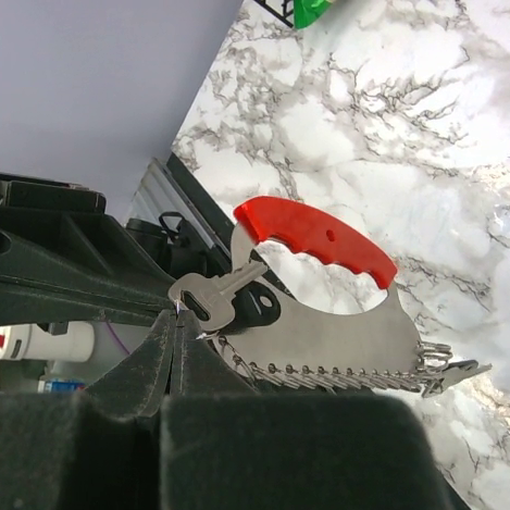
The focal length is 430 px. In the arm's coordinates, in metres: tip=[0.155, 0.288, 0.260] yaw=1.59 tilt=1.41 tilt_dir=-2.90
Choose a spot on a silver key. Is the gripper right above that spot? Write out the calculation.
Silver key: pixel (211, 294)
Spot straight below the gripper: (483, 380)
Gap right in the image ≈ -0.010 m
Gap up in the image ≈ 0.017 m
Image right, in the arm's axes = (cos(yaw), sin(yaw)) = (cos(1.59), sin(1.59)) = (-0.019, 1.000)
Image up, in the arm's axes = (-sin(yaw), cos(yaw)) = (-1.000, -0.019)
Move = gap right × image right + gap up × image up = -0.010 × (-0.019, 1.000) + 0.017 × (-1.000, -0.019) = (-0.017, -0.010) m
Goal = tip + move = (0.155, 0.288) + (-0.017, -0.010) = (0.138, 0.278) m
Length of the move = √((-0.017)² + (-0.010)²) = 0.01972 m
Lined up (within 0.02 m)? 0.01972 < 0.02, so yes
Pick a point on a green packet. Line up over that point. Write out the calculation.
Green packet: pixel (303, 21)
Spot straight below the gripper: (483, 380)
Gap right in the image ≈ -0.050 m
Gap up in the image ≈ 0.368 m
Image right, in the arm's axes = (cos(yaw), sin(yaw)) = (cos(1.59), sin(1.59)) = (-0.019, 1.000)
Image up, in the arm's axes = (-sin(yaw), cos(yaw)) = (-1.000, -0.019)
Move = gap right × image right + gap up × image up = -0.050 × (-0.019, 1.000) + 0.368 × (-1.000, -0.019) = (-0.367, -0.057) m
Goal = tip + move = (0.155, 0.288) + (-0.367, -0.057) = (-0.212, 0.231) m
Length of the move = √((-0.367)² + (-0.057)²) = 0.371 m
Lined up to begin with (within 0.02 m)? 0.371 ≥ 0.02, so no
